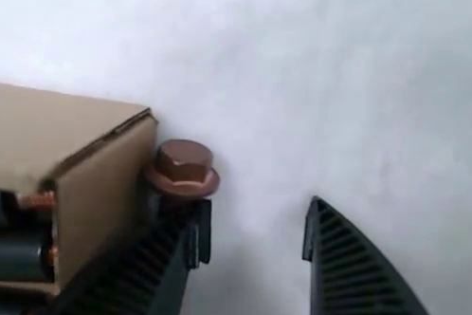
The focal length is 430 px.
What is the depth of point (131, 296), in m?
0.09
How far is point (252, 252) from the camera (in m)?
0.14
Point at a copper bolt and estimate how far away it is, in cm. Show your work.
Pixel: (183, 168)
Endpoints: (144, 169), (214, 169)
Apparent size = 214 - 144 = 70 px
True size ~ 2.0 cm
Depth = focal length * true size / apparent size = 430 * 2.0 / 70 = 12.3 cm
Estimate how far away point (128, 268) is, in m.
0.10
